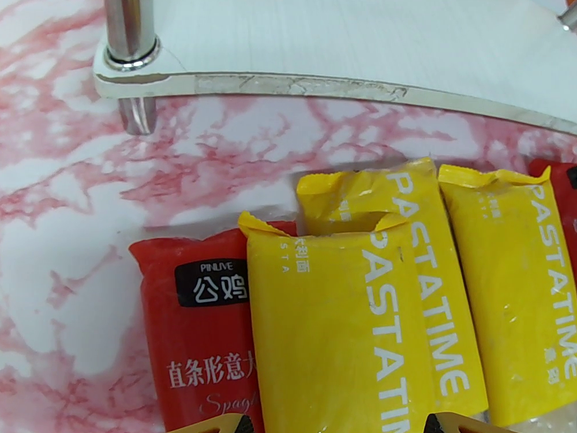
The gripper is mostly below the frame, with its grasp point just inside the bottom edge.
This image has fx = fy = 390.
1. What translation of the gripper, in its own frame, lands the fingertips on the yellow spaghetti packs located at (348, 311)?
0.013 m right, 0.023 m down, 0.076 m forward
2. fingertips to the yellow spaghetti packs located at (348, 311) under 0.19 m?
yes
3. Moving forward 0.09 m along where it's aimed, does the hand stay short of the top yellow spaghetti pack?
no
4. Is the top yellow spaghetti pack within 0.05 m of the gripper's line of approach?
yes
